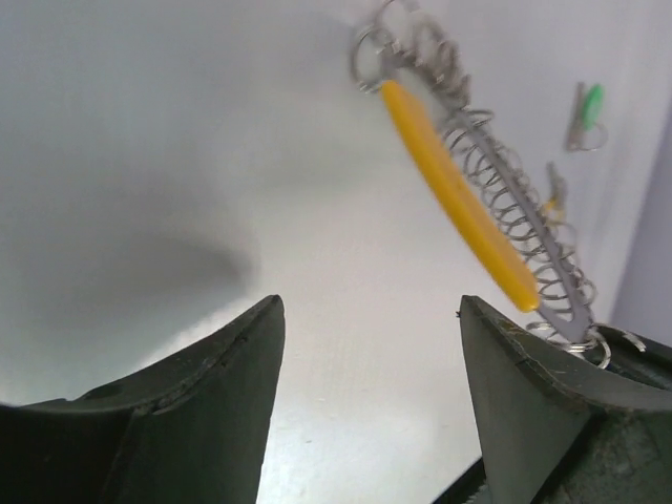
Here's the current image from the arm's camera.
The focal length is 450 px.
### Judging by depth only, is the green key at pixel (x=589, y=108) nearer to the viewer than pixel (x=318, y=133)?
no

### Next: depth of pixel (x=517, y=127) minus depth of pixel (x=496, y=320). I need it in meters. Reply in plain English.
From the camera, pixel (x=517, y=127) is more distant than pixel (x=496, y=320) by 0.158 meters.

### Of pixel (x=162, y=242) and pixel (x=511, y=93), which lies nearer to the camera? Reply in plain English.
Pixel (x=162, y=242) and pixel (x=511, y=93) differ in depth, and the closer of them is pixel (x=162, y=242).

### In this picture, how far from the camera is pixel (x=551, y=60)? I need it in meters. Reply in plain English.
Pixel (x=551, y=60) lies at roughly 0.284 meters from the camera.

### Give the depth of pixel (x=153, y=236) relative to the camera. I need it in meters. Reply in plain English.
The distance from the camera to pixel (x=153, y=236) is 0.130 meters.

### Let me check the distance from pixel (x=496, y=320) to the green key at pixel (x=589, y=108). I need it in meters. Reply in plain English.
The actual distance between pixel (x=496, y=320) and the green key at pixel (x=589, y=108) is close to 0.314 meters.

